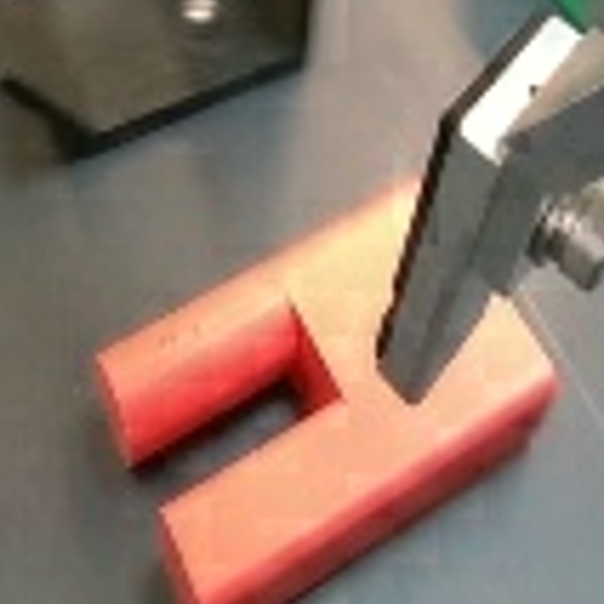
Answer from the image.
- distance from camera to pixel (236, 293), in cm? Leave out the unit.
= 23.4
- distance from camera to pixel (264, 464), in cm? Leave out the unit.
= 21.3
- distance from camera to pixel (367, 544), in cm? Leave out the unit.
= 22.4
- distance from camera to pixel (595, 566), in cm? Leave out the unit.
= 23.8
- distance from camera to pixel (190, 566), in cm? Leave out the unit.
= 19.9
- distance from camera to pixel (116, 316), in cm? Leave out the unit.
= 25.5
